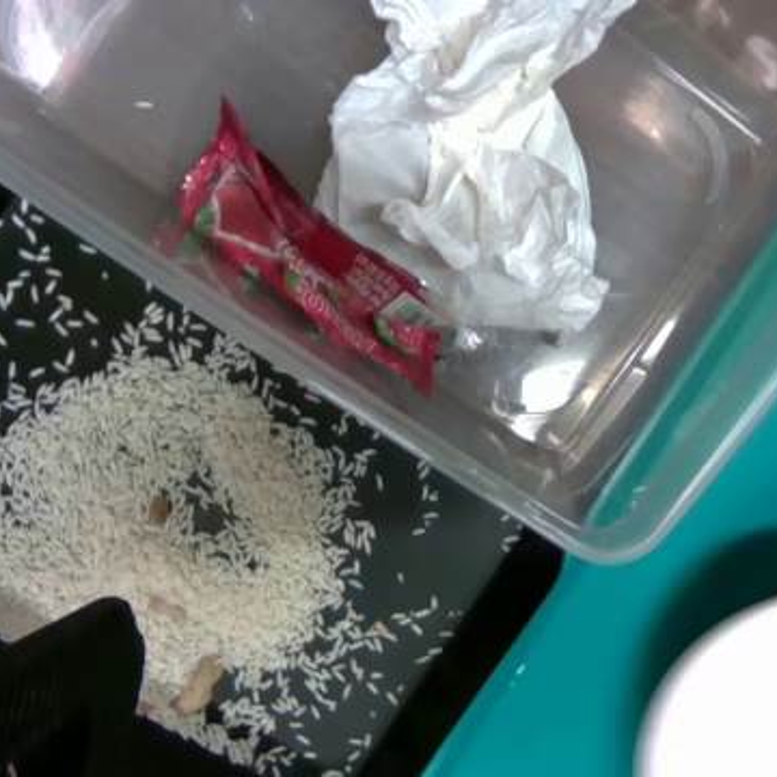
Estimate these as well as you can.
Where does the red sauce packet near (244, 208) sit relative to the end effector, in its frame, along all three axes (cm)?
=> 8.4 cm to the left, then 2.0 cm up, then 18.3 cm forward
